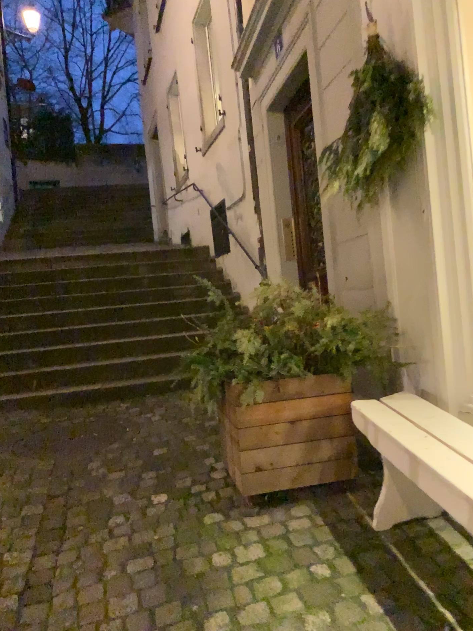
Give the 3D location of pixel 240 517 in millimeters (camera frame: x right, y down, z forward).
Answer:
(16, 855, 2271)

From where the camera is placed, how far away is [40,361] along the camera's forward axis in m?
4.98

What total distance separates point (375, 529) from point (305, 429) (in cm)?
47

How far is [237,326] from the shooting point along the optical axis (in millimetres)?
2481

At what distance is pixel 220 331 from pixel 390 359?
30.8 inches

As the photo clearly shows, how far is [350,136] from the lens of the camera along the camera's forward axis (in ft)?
6.87

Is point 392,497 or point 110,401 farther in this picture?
point 110,401

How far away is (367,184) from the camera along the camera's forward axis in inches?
85.4

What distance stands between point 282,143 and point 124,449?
2.54 meters

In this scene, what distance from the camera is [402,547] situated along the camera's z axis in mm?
1905

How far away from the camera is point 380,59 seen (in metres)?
2.12

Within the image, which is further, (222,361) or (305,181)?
(305,181)

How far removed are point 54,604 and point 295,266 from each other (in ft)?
9.18

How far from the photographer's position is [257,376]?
7.49 feet

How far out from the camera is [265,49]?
380cm

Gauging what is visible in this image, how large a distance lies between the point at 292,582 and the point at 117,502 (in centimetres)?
108

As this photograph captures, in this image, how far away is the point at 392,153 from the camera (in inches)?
81.6

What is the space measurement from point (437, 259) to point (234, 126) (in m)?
3.39

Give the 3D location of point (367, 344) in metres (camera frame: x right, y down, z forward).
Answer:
(0.56, 0.12, 2.29)

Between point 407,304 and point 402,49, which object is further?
point 407,304

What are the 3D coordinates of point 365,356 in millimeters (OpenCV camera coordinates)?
(548, 176, 2270)

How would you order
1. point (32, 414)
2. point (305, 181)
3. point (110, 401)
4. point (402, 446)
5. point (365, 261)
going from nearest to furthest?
point (402, 446), point (365, 261), point (305, 181), point (32, 414), point (110, 401)

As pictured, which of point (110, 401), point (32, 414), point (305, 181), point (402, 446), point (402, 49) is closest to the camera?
point (402, 446)
